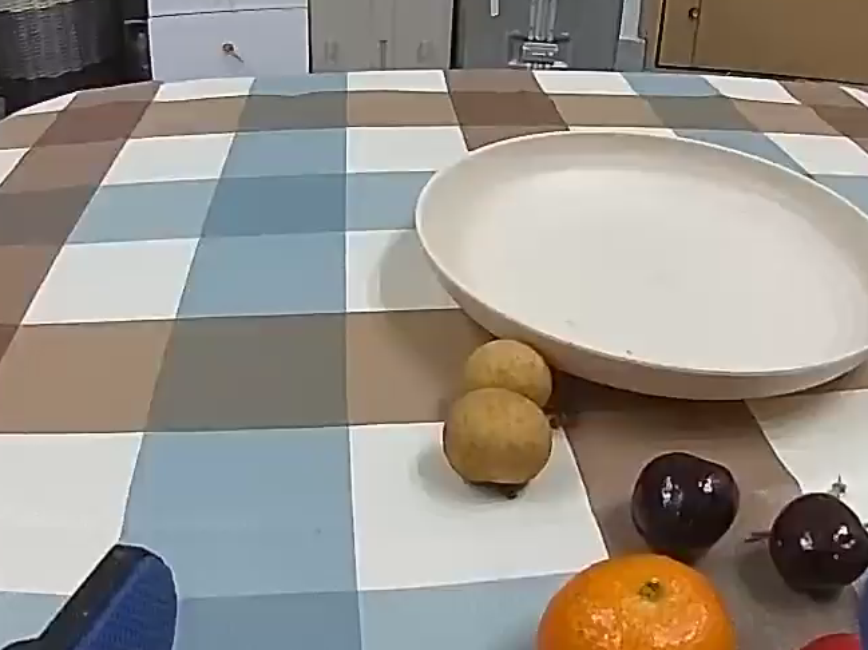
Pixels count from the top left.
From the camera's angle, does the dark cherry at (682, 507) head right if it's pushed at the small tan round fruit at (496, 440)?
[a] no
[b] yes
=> [a]
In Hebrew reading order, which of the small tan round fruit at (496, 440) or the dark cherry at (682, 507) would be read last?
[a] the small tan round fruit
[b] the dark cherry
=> [a]
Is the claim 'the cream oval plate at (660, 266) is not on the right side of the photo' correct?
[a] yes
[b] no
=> [b]
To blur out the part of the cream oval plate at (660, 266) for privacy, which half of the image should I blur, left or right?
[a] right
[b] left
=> [a]
